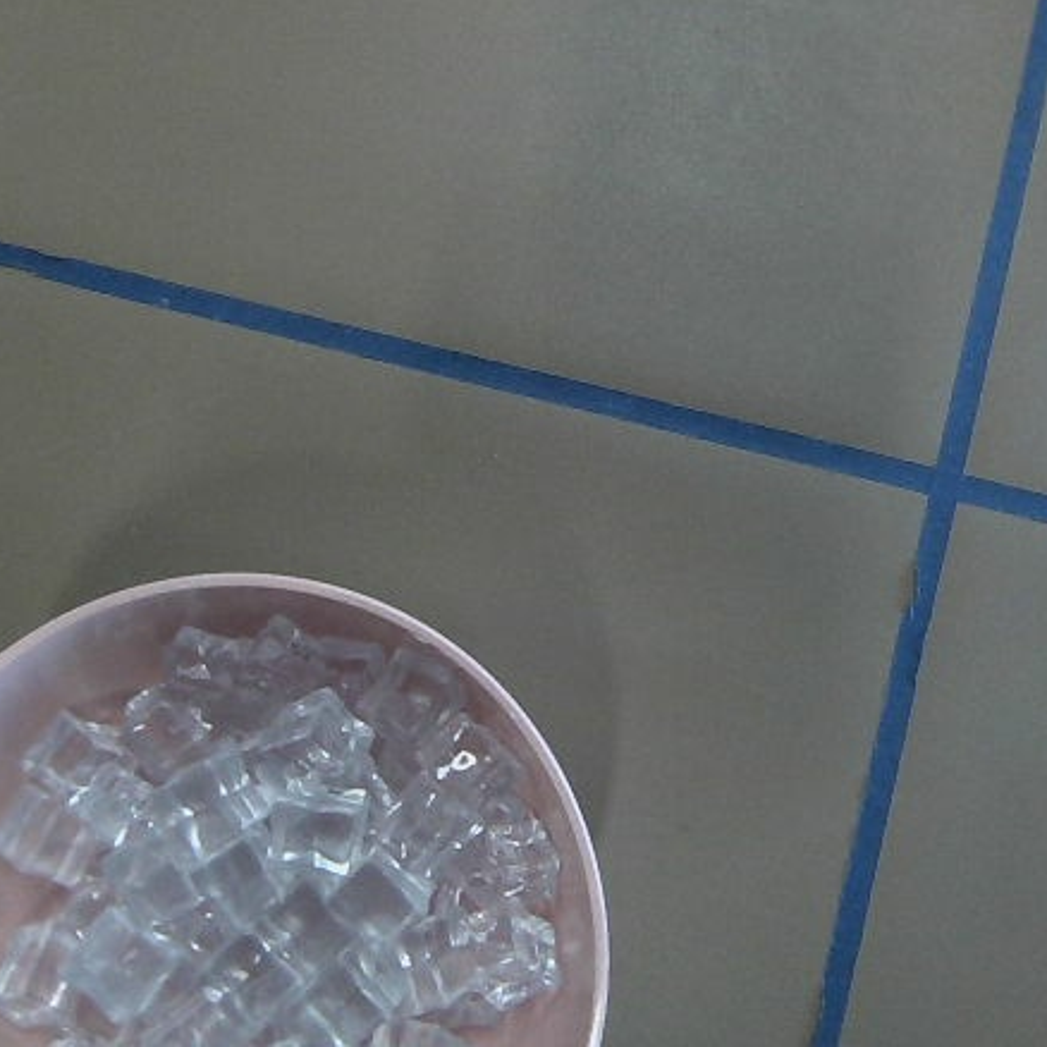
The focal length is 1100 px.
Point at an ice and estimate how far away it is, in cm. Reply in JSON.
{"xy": [39, 837], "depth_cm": 33.7}
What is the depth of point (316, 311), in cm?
40.3
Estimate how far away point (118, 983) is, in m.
0.318
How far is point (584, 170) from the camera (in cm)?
40.8
